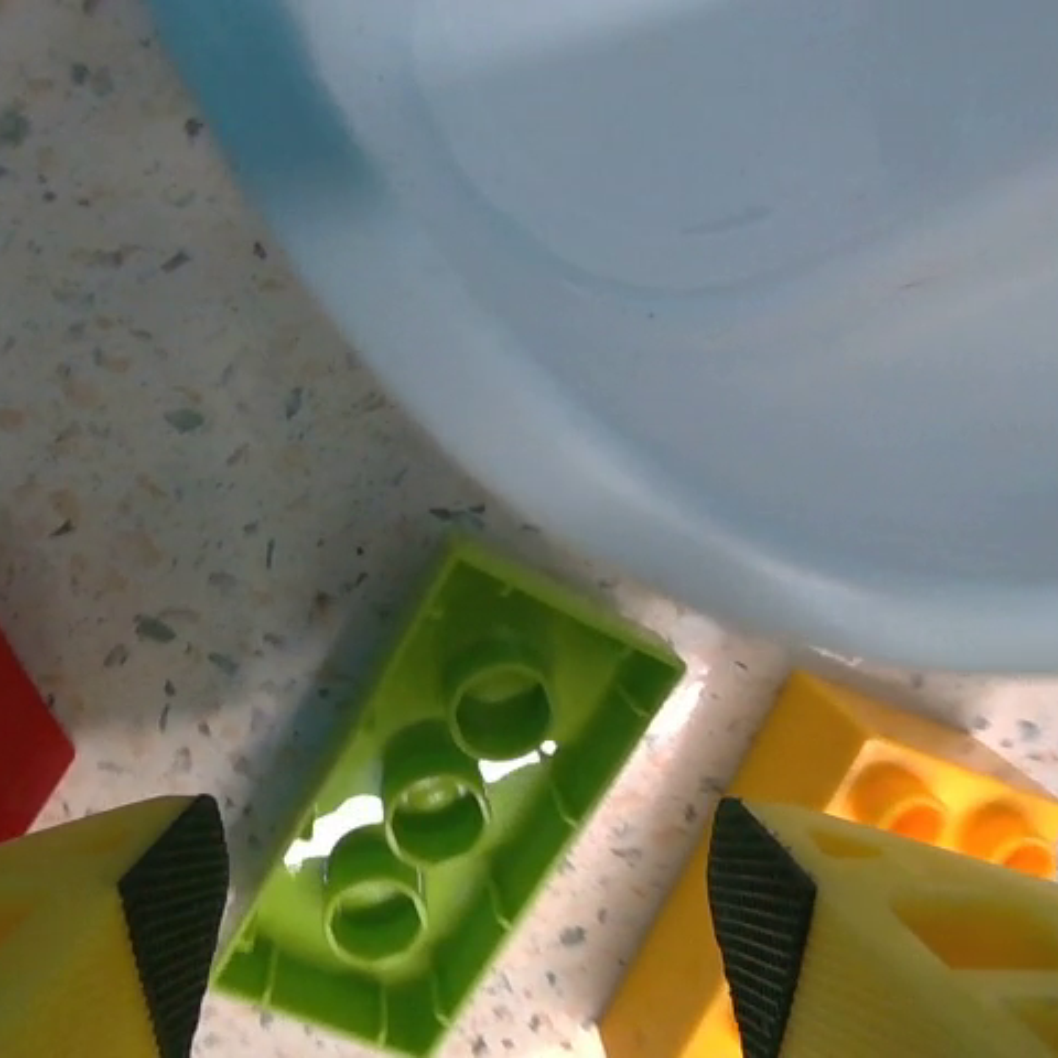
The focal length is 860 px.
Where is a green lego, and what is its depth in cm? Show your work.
Position in the image: (512, 699)
Endpoints: (340, 756), (544, 874)
Size in the image = sqrt((544 - 340)^2 + (874 - 756)^2) = 236 px
Physical size: about 2.9 cm
Distance = focal length * physical size / size in the image = 860 * 2.9 / 236 = 10.6 cm
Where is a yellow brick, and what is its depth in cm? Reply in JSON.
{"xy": [840, 754], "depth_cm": 10.3}
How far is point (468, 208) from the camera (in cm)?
9.6
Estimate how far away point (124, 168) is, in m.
0.092
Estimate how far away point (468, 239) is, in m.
0.097
